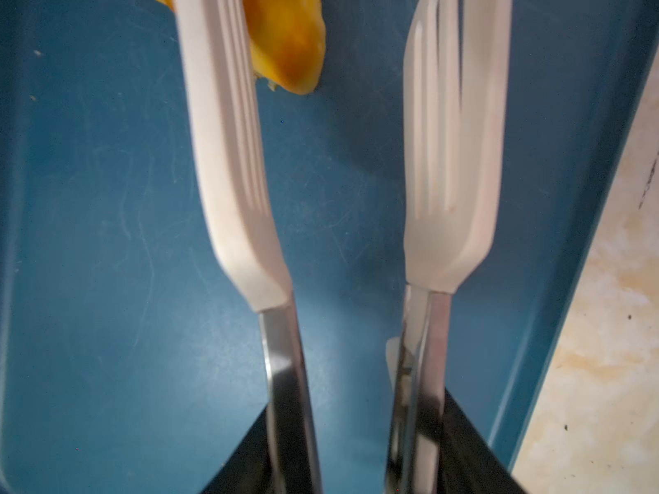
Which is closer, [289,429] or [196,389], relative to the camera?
[289,429]

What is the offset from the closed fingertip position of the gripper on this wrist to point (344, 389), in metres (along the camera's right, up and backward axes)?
(0.000, -0.020, -0.050)

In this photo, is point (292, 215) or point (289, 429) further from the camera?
point (292, 215)

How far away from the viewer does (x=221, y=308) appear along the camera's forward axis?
0.458ft

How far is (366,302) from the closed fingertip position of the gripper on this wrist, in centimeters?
4.9

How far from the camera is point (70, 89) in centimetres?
12.6

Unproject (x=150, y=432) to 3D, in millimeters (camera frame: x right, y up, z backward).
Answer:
(-90, -88, -153)

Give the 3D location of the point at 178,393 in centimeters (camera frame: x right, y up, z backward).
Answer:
(-7.5, -6.9, -14.8)

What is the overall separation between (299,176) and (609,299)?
17.6 cm

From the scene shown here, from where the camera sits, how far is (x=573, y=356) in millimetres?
143

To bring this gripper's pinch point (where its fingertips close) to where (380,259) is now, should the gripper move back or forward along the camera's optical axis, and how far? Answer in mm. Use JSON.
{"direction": "forward", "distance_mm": 38}

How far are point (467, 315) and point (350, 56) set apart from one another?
0.127m

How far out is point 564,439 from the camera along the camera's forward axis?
0.151 meters

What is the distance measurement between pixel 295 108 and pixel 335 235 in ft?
0.182

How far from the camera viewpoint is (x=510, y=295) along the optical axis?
0.439 feet

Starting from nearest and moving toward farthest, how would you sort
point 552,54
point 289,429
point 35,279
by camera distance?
point 289,429 < point 552,54 < point 35,279

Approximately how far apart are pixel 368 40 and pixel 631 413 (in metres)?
0.240

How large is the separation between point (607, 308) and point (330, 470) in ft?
0.568

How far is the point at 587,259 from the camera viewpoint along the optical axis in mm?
134

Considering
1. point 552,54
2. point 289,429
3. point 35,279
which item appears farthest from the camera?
point 35,279

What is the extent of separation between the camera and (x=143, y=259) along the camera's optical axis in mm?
138

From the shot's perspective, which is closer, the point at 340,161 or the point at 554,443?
the point at 340,161

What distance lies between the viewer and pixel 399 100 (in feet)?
0.395

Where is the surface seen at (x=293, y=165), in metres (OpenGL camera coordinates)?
(-0.015, 0.035, -0.127)

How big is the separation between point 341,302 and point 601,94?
15.6 cm

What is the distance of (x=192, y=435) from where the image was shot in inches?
6.00

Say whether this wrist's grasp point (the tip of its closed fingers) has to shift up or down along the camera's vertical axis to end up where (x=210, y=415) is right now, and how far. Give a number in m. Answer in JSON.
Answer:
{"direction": "down", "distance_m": 0.032}
